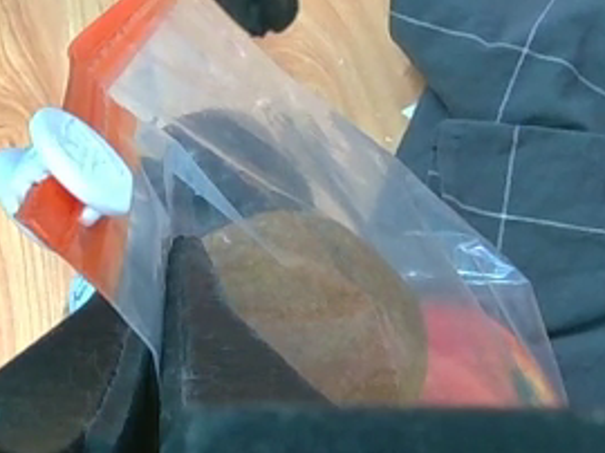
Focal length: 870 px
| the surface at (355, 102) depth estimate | 44 centimeters |
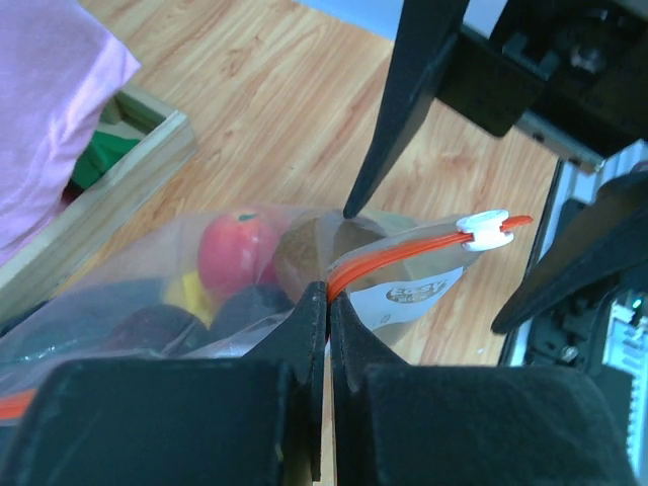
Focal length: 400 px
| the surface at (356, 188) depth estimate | 17 centimeters |
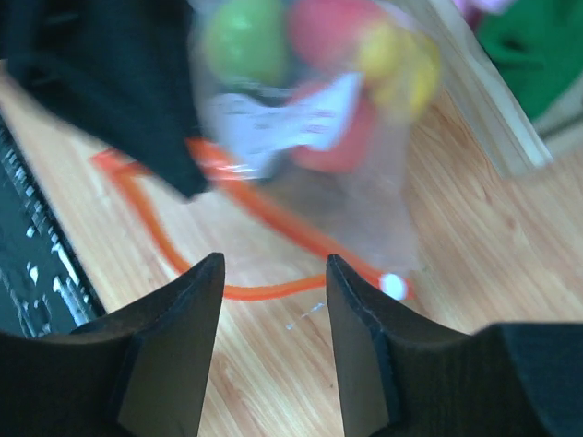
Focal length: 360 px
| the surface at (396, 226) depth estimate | 33 centimeters |
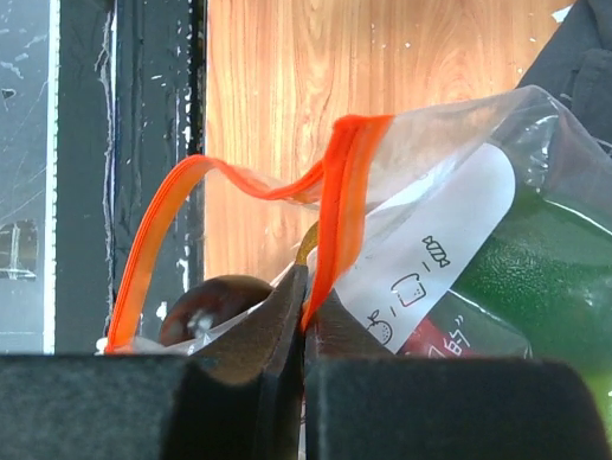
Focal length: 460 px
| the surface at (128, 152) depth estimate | 34 centimeters |
